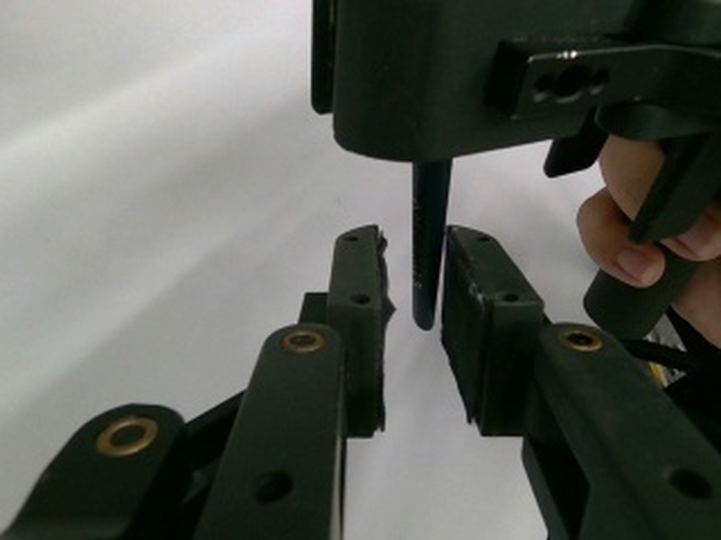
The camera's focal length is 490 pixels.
depth reading for point (652, 131) - 6.9 cm
point (242, 372) vs point (679, 79) farther - point (242, 372)
point (149, 374) ↔ point (679, 79) distance - 13.4 cm
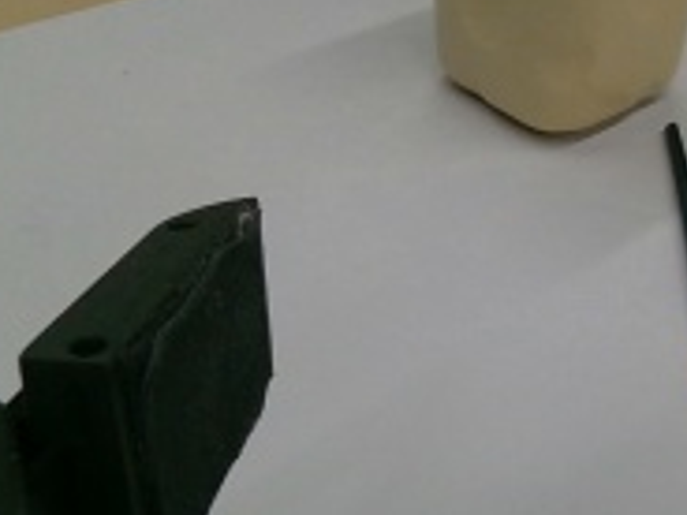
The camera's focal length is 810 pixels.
depth reading for point (285, 102) - 33.9 cm
point (173, 35) vs point (69, 192) farther - point (173, 35)
point (54, 225) ↔ point (397, 91) distance - 14.3 cm
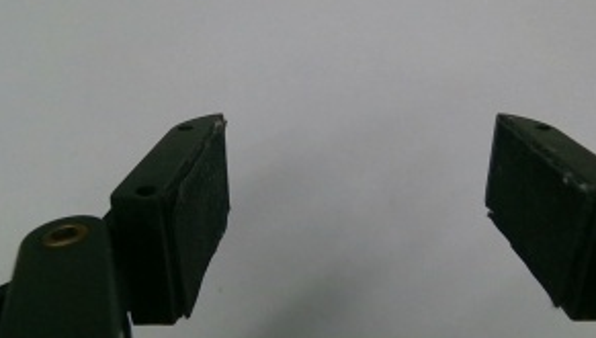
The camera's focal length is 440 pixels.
depth reading for point (248, 48) - 17.7 cm
point (87, 113) vs point (449, 23) farther - point (449, 23)
point (87, 113) ↔ point (449, 23) distance - 15.0 cm
